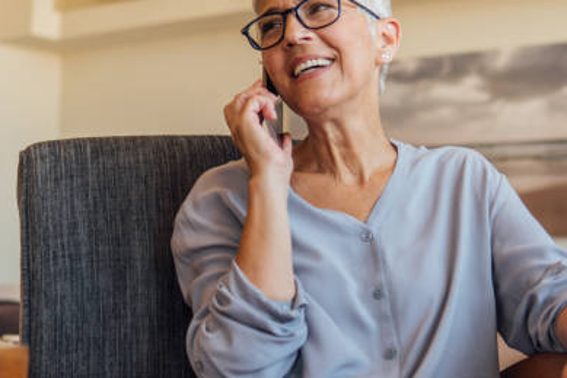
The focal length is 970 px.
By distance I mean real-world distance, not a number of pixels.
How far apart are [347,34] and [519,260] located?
428mm

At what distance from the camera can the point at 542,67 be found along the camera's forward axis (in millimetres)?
4094

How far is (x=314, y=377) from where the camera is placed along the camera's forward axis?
4.31 ft

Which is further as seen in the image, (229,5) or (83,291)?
(229,5)

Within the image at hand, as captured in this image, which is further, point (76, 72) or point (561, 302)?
point (76, 72)

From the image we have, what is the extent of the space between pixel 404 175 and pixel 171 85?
3.80 meters

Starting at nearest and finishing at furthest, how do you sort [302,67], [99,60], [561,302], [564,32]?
1. [561,302]
2. [302,67]
3. [564,32]
4. [99,60]

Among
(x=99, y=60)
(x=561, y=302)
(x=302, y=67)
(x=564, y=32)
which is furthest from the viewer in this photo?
(x=99, y=60)

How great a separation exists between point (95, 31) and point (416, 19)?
1.70m

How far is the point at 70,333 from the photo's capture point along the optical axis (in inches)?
57.5

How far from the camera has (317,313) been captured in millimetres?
1352

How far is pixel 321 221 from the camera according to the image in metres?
1.42

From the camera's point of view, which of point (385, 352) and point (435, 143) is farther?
point (435, 143)

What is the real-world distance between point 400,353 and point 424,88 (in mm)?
3139

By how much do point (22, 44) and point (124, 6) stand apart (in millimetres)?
726

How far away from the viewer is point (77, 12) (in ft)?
16.7

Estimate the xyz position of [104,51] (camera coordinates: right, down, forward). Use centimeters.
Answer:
(-100, -76, 536)

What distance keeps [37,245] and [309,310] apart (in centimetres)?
44

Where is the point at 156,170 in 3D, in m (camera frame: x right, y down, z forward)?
(-0.21, -0.03, 1.59)

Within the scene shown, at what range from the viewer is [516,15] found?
13.7 feet

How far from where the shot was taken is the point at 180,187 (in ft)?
5.23

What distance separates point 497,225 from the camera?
138 centimetres

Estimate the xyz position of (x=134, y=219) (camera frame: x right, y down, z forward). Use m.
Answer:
(-0.24, 0.05, 1.55)
